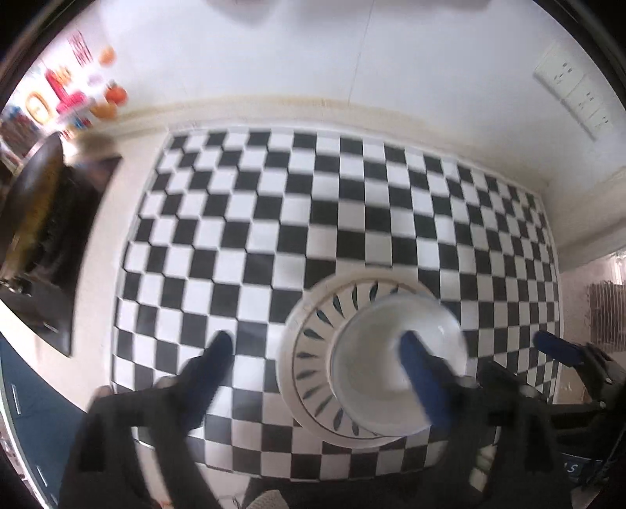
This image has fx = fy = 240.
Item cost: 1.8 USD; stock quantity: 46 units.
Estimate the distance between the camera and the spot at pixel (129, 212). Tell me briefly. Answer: Roughly 0.272 meters from the viewpoint.
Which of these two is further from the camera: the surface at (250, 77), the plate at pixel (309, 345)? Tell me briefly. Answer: the surface at (250, 77)
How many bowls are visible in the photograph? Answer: One bowl.
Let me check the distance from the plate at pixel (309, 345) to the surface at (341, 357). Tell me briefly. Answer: I'd say 0.070 meters.
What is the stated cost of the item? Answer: 1.8 USD.
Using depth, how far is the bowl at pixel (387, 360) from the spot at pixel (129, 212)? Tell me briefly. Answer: About 0.378 meters.
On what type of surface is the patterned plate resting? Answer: A black and white checkered surface.
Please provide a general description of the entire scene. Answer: The photograph presents a wide-angle view of a work surface with a black and white checkered covering, on which a white bowl and a patterned plate are placed together. Dark mechanical gripper parts with blue tips extend into the lower portion of the view. A dark pan rests on a black cooking surface at the left, and a pale wall with colourful decorations and a white electrical fitting stands behind.
